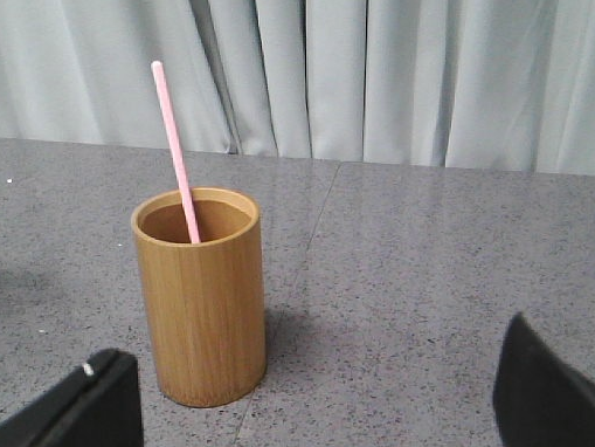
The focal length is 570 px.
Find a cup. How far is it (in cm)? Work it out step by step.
Position in the image: (203, 291)
Endpoints: (145, 305), (262, 288)
Apparent span = √((262 - 145)² + (305 - 288)²) = 118 px
True span ≈ 7.6 cm
Depth = focal length · true span / apparent span = 570 · 7.6 / 118 = 36.7 cm
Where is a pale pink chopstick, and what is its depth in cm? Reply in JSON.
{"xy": [167, 110], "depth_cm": 38.5}
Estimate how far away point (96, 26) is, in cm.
76.0
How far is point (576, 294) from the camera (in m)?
0.511
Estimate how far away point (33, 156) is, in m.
0.811
